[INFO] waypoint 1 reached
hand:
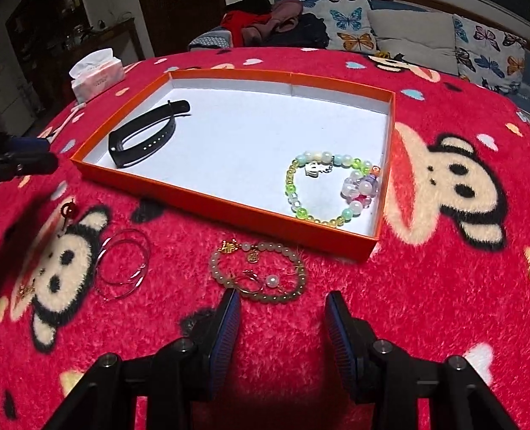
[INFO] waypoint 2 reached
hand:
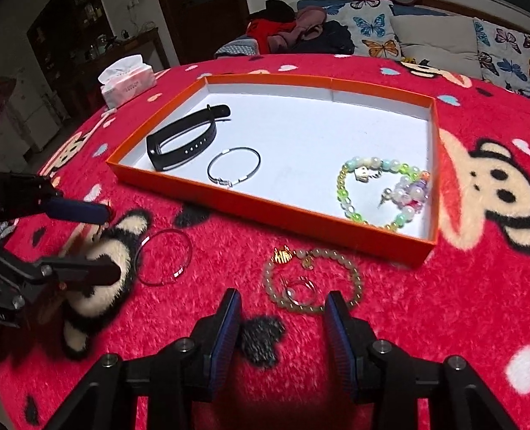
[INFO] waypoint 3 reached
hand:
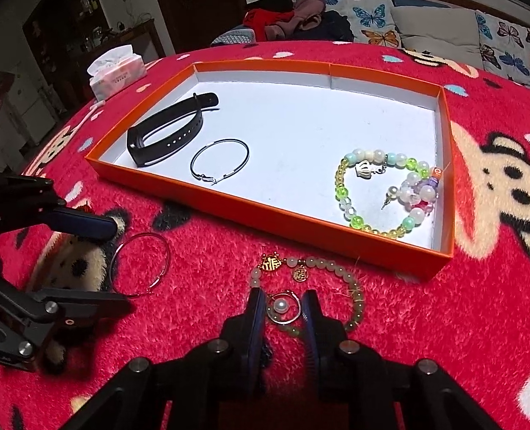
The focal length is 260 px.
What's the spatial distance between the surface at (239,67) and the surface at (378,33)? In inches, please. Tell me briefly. Around 57.1 inches, point to point.
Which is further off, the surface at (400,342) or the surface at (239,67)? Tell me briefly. The more distant is the surface at (239,67).
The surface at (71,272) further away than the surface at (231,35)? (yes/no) No.
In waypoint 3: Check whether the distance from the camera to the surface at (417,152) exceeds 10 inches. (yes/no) No.
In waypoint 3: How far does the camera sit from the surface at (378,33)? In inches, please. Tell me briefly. Depth: 46.0 inches.
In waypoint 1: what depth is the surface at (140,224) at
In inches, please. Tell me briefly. Roughly 7.7 inches from the viewpoint.
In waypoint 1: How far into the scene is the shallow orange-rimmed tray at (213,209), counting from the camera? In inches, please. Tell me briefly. Roughly 6.8 inches from the viewpoint.
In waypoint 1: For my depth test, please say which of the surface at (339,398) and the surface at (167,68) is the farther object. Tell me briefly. The surface at (167,68) lies farther out.
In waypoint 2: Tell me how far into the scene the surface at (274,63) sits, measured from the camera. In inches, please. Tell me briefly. Close to 16.4 inches.
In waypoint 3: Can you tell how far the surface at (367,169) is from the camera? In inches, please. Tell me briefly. Roughly 6.7 inches from the viewpoint.
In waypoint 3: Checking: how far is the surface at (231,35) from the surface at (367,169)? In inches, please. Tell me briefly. Just about 53.6 inches.
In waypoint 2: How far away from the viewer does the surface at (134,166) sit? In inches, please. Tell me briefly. I'd say 10.8 inches.
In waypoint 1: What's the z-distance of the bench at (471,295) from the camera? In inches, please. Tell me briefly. It's about 4.9 inches away.
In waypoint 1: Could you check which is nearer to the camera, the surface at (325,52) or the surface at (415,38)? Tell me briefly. Looks like the surface at (325,52).
